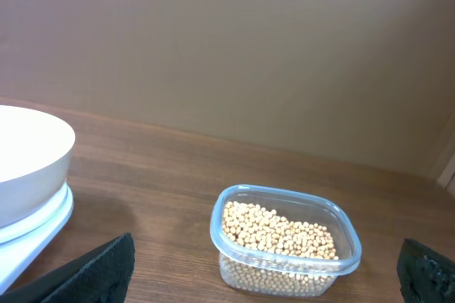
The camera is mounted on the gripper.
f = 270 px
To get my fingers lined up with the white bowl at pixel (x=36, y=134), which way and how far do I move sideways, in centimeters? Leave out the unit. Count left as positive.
27.6
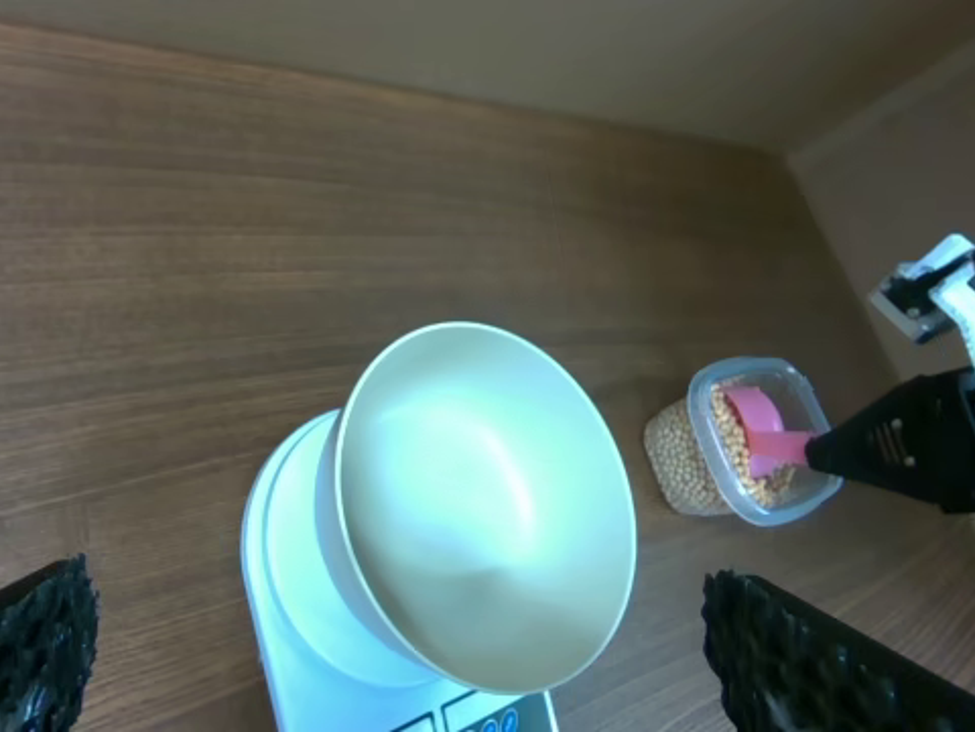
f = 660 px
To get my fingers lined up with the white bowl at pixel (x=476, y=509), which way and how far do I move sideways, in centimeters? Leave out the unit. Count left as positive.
-3.4
